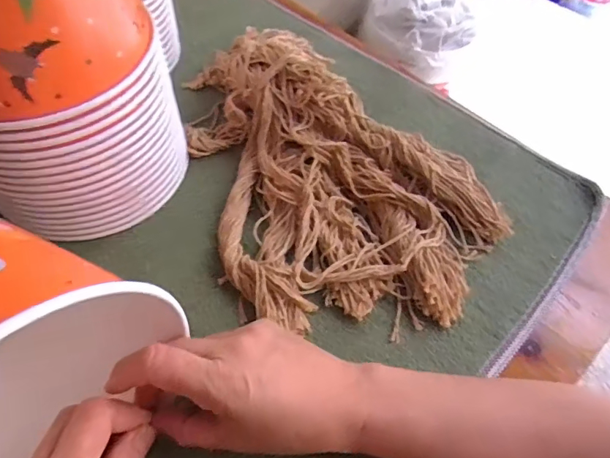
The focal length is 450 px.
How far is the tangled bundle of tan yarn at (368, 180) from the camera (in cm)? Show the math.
Edge pixels: (218, 224), (510, 224)
Real span ≈ 25.5 cm
Span in the image = 510 - 218 = 292 px
Distance from the camera = focal length × real span / span in the image = 450 × 25.5 / 292 = 39.3 cm
